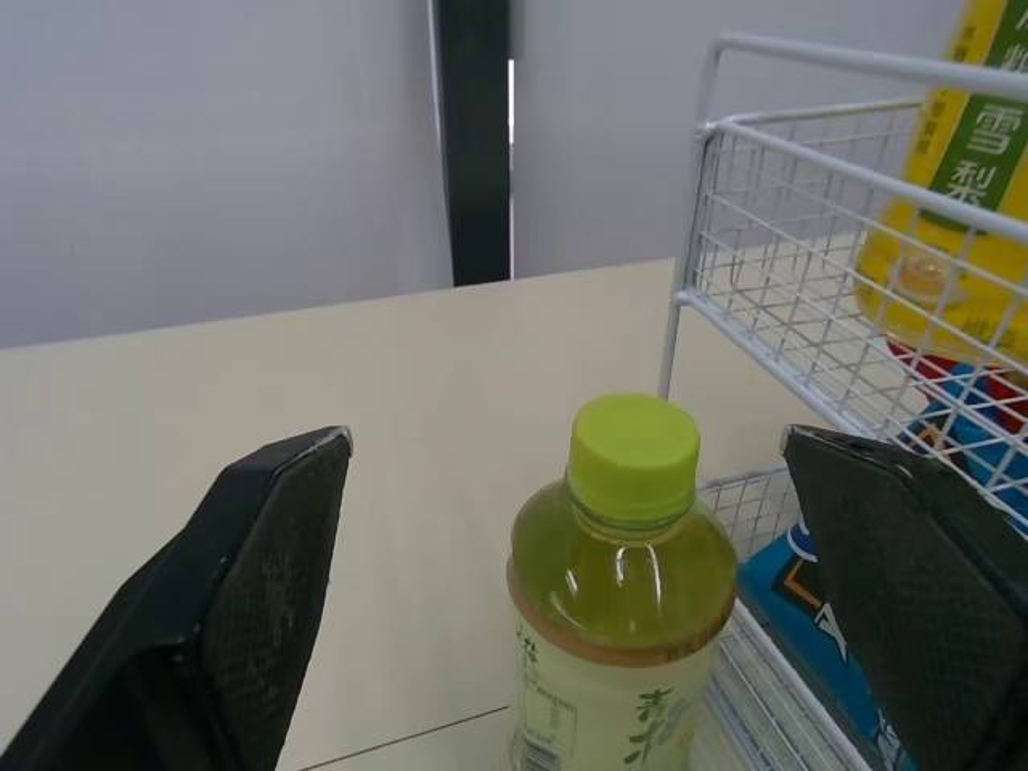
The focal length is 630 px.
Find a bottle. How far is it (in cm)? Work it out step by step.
Pixel: (617, 609)
Endpoints: (508, 582), (734, 582)
Apparent span = 734 − 508 = 226 px
Actual span ≈ 5.7 cm
Depth = focal length × actual span / apparent span = 630 × 5.7 / 226 = 15.9 cm
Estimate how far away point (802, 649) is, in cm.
22.5
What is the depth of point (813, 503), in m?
0.094
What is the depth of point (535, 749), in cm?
18.4
